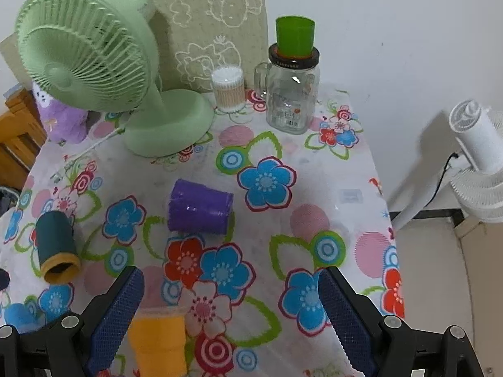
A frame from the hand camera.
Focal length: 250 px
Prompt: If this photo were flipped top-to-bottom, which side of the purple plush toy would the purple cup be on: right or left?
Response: right

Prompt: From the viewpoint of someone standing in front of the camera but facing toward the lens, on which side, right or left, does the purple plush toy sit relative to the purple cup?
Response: right

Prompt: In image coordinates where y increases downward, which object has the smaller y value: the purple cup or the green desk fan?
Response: the green desk fan

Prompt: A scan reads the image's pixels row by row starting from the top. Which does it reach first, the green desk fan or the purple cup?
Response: the green desk fan

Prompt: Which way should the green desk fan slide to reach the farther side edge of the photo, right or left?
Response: right

